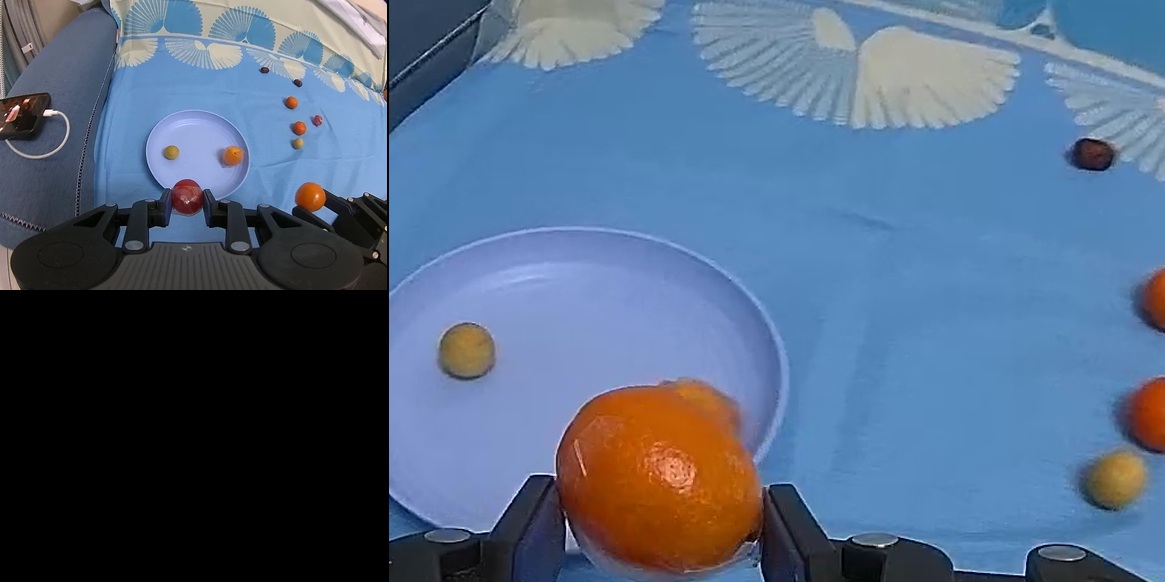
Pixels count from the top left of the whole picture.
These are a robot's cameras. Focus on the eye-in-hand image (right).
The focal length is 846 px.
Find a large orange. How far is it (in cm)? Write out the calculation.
Location: (660, 489)
Endpoints: (646, 384), (672, 578)
Apparent size = sqrt((672 - 646)**2 + (578 - 384)**2) = 196 px
Actual size ~ 3.2 cm
Distance from the camera = focal length * actual size / apparent size = 846 * 3.2 / 196 = 13.8 cm
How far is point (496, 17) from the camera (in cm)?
67.5
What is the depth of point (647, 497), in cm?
12.8
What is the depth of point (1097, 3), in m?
0.600
